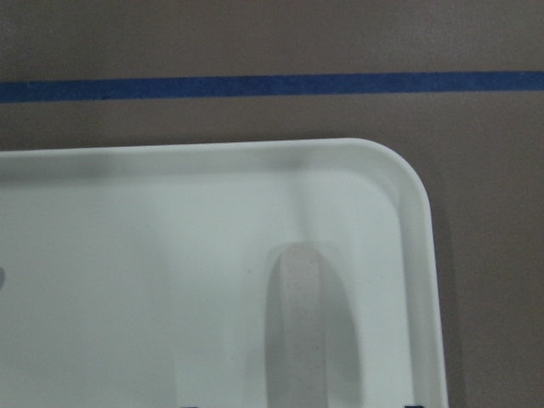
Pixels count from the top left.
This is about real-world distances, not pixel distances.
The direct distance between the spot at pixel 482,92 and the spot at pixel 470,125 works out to 18 millimetres.
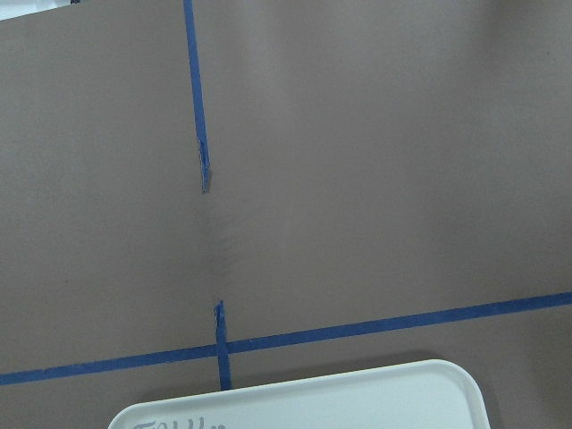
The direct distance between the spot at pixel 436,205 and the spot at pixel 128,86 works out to 335 millimetres.
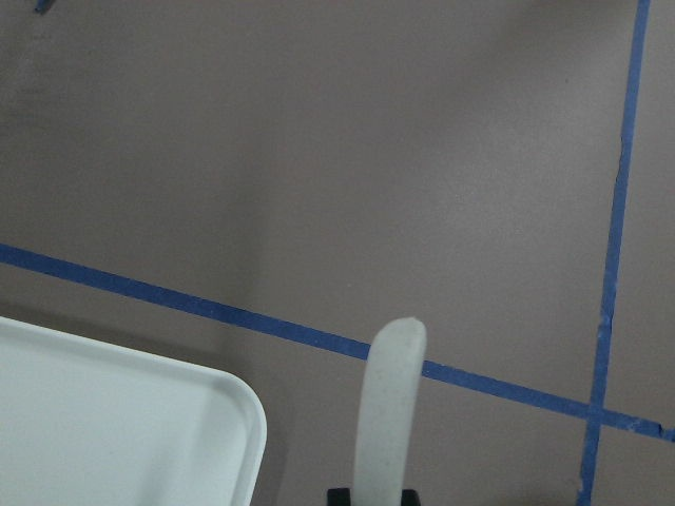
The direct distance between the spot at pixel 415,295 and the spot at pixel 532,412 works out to 102 millimetres.
